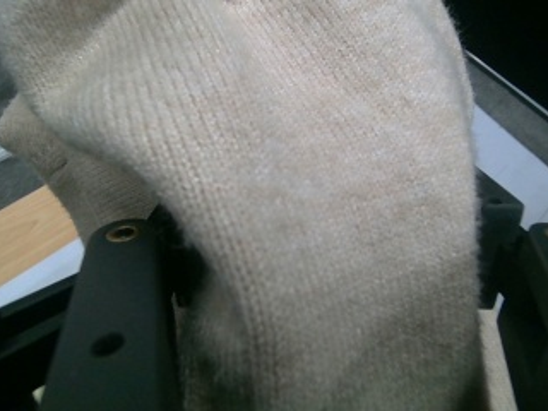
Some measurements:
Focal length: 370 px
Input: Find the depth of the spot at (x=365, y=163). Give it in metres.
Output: About 0.073 m.
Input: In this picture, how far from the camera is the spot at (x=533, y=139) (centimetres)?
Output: About 143.7 cm.
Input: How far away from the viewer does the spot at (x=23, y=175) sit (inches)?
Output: Looks like 52.5 in.
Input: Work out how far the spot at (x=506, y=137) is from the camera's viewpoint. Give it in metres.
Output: Somewhere near 0.598 m.
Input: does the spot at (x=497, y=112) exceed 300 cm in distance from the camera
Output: no
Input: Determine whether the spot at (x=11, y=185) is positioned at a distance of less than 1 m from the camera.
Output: no
